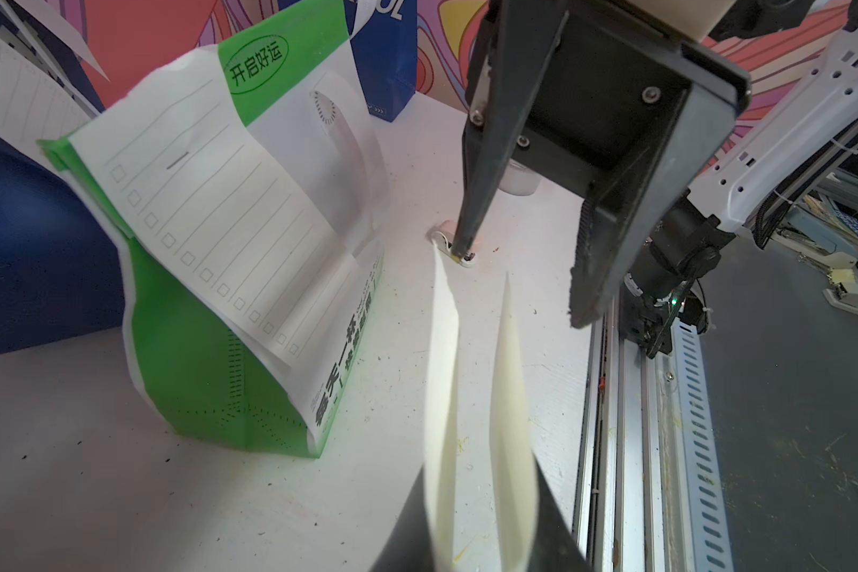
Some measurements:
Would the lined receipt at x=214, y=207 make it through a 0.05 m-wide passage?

Nope

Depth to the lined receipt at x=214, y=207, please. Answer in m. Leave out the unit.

0.154

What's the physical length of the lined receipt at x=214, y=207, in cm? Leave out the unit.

13.7

